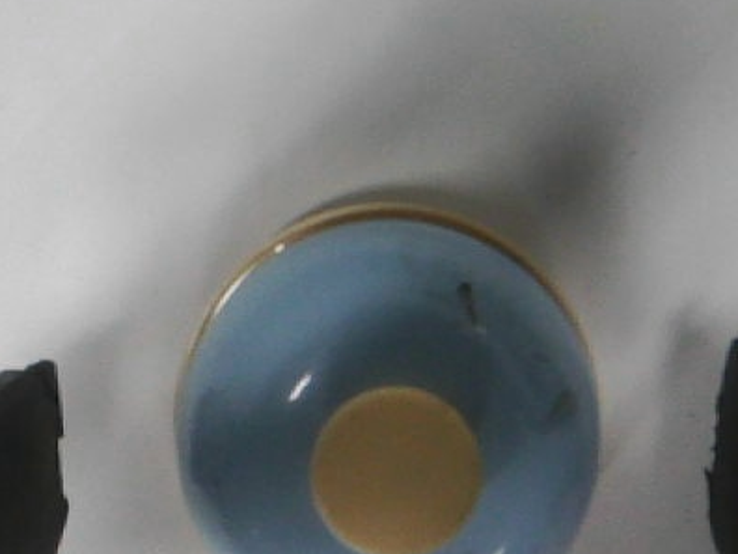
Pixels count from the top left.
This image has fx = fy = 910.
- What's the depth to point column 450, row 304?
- 12 cm
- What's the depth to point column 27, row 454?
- 10 cm
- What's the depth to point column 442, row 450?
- 11 cm
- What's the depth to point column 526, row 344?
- 12 cm
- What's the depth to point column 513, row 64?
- 15 cm
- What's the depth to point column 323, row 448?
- 11 cm
